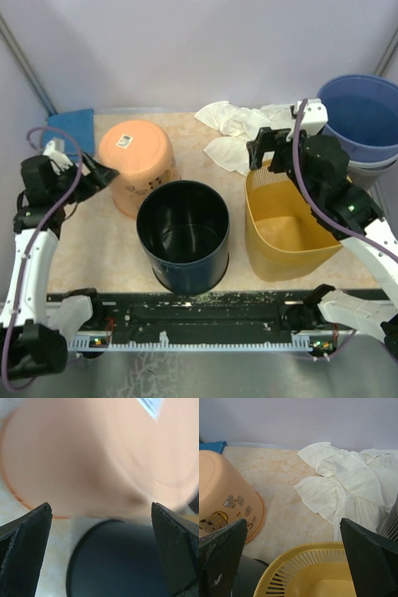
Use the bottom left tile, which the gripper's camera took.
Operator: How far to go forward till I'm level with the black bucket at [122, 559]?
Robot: 0.016 meters
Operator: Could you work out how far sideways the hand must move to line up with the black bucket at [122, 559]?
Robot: right: 0.034 meters
